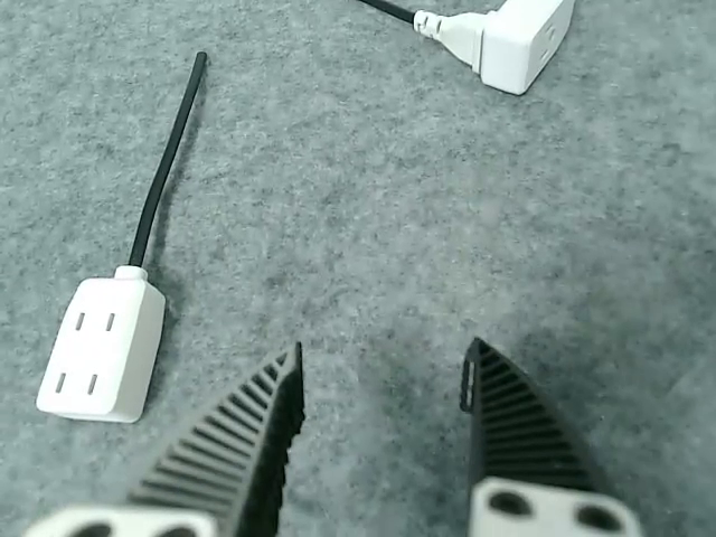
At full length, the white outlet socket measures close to 50 mm.
